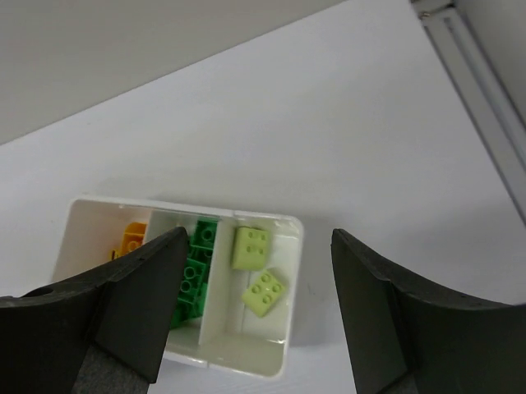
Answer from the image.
Does the green brick @ (265, 291) measure less than 20mm from side to side? Return a boolean.

false

Give me the depth of the green brick @ (265, 291). (Unit: mm)

356mm

